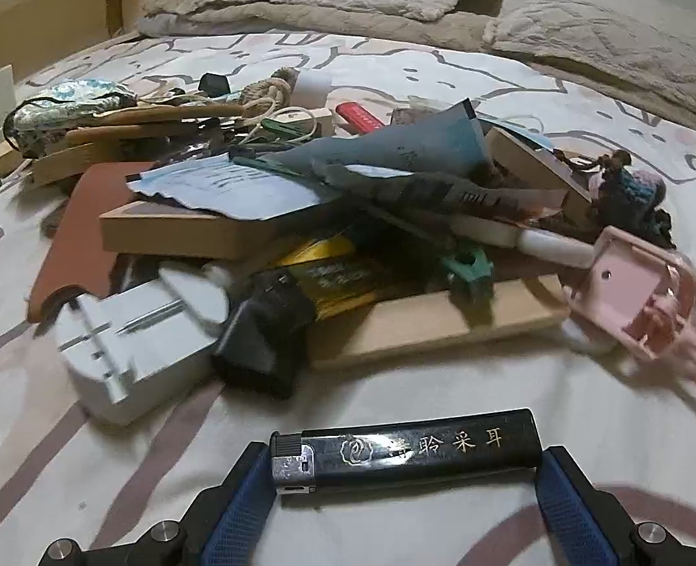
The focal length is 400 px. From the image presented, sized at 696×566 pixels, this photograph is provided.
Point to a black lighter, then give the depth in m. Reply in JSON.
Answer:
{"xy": [415, 447], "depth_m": 0.100}

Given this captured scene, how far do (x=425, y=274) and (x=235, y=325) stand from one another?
0.243ft

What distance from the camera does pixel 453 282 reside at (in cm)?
13.6

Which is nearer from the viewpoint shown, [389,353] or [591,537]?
[591,537]

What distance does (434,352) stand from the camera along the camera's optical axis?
5.36 inches

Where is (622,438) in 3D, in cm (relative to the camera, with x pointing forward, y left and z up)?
(10.5, -9.2, -5.0)

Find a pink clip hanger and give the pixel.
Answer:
(645, 294)

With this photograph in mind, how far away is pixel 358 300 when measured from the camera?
132mm

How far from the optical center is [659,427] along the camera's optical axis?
0.347 feet

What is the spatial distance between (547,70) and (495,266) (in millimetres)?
676

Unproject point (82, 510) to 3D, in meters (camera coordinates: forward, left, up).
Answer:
(0.089, 0.085, -0.063)

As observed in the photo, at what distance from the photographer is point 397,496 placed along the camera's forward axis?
97mm

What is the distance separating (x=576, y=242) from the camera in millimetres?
125

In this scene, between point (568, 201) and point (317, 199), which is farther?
point (568, 201)

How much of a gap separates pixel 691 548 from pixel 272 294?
0.129 meters

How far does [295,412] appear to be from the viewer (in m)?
0.119

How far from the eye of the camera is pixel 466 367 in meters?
0.131

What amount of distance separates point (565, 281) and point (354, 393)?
0.094 meters

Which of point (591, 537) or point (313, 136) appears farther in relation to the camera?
point (313, 136)
